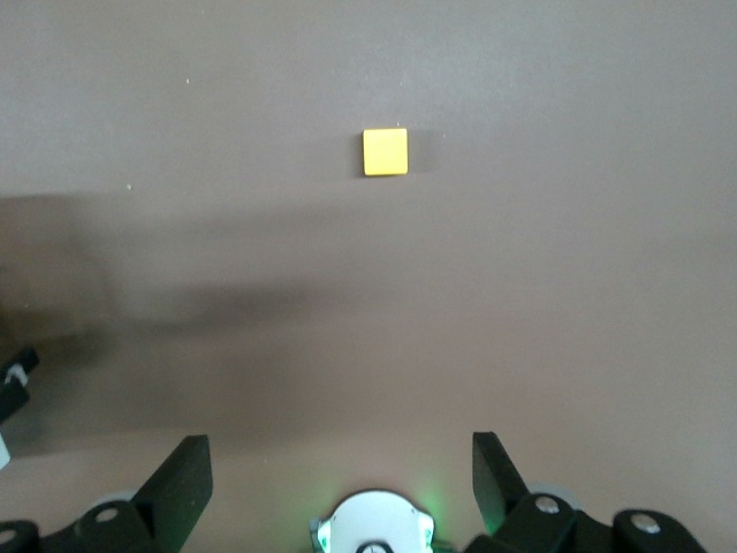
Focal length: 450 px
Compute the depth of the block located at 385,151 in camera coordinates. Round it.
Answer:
21in
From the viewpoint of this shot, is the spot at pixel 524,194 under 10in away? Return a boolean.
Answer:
false
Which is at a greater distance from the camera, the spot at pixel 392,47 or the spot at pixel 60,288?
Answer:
the spot at pixel 60,288
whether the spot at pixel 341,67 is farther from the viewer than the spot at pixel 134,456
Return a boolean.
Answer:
false
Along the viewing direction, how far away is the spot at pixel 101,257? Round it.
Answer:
23in
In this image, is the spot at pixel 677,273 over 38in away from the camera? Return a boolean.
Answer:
false
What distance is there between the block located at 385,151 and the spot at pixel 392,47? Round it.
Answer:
5in
